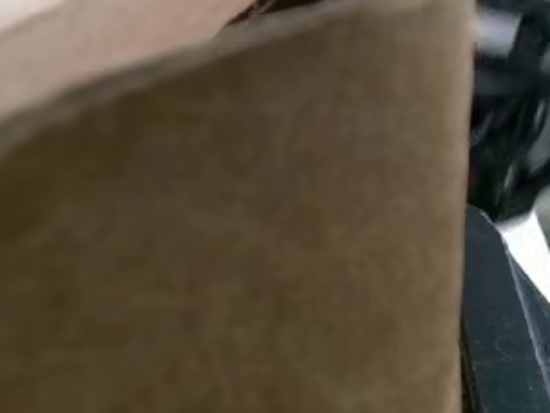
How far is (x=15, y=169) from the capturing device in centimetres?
4.9

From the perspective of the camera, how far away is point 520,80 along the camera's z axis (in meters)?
0.17

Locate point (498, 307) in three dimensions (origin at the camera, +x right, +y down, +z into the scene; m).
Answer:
(0.022, 0.010, 0.070)

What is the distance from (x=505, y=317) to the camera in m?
0.07

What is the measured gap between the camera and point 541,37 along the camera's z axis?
0.17 m

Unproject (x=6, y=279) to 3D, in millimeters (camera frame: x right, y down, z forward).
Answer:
(-18, 5, 50)

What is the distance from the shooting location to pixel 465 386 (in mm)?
65

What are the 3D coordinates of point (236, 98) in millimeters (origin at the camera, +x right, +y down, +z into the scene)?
(-3, -8, 52)

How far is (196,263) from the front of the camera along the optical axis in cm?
5.4

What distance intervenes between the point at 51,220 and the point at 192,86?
0.044ft

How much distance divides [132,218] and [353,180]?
0.056ft

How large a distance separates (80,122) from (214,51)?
0.01m

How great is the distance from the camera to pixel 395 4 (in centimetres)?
5.4

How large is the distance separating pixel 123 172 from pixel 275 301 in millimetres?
15

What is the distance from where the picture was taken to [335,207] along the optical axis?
0.06 metres

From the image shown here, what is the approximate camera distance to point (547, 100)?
171 millimetres
